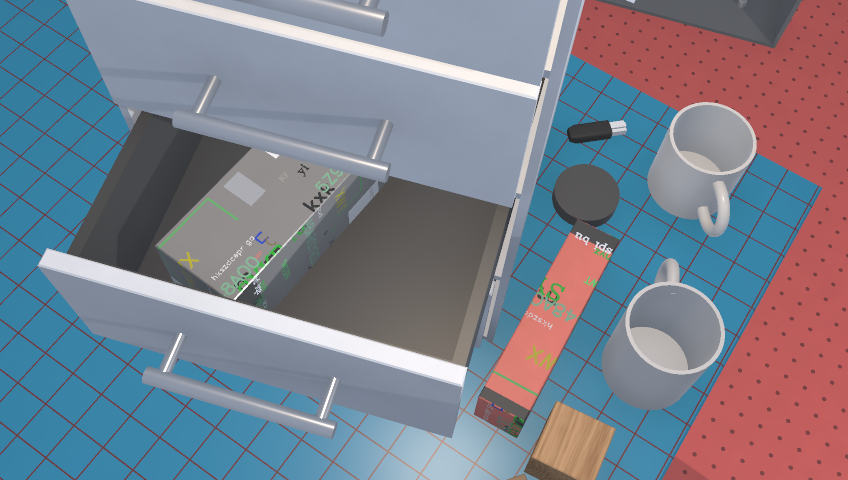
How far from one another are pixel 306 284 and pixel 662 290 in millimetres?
274

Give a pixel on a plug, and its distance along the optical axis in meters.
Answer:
(595, 131), 0.849 meters

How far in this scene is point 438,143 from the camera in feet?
1.646

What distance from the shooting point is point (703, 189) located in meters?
0.775

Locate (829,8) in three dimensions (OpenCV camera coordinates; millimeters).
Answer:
(927, -529, 2075)

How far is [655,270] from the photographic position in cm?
79.8

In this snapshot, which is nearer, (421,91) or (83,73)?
(421,91)

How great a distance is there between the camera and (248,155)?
2.017ft

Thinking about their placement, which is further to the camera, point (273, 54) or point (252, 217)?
point (252, 217)

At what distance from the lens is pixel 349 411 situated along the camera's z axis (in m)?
0.733

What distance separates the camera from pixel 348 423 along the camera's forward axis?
0.728m

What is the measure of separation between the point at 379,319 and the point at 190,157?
0.194 metres

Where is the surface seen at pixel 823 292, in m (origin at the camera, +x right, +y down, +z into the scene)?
(0.770, 0.101, 1.748)

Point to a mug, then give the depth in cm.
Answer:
(706, 148), 83.8 cm

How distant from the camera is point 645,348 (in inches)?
29.91

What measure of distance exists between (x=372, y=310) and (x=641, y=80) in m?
1.481

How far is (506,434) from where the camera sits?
0.728 meters

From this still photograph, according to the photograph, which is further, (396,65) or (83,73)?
(83,73)

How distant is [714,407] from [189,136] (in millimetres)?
1251
